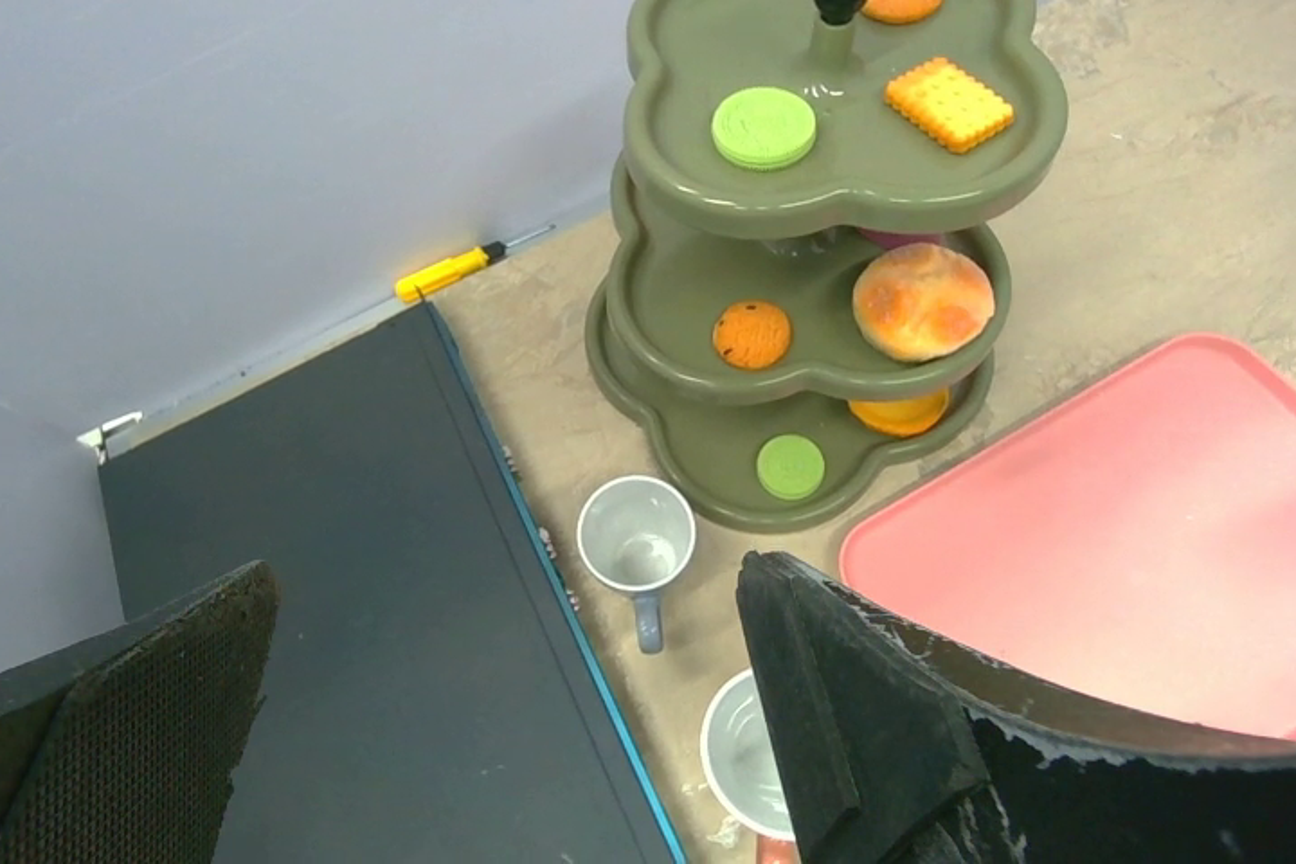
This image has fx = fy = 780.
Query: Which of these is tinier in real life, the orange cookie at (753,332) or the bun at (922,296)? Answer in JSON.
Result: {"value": "orange cookie"}
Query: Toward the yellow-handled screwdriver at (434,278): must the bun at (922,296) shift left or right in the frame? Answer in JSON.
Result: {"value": "left"}
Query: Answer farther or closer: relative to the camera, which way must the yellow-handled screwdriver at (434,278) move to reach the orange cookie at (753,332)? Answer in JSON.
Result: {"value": "closer"}
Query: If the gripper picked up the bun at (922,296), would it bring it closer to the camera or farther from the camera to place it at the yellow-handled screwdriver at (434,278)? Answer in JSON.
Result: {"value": "farther"}
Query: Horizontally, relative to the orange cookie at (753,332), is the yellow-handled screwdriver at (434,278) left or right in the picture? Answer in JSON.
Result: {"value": "left"}
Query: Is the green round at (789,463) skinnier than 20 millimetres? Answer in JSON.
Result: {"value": false}
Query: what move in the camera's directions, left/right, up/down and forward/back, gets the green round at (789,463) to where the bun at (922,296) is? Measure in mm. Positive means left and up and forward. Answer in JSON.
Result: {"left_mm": -25, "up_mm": 87, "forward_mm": -141}
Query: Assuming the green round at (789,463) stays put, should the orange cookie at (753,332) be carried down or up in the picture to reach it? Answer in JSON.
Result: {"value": "down"}
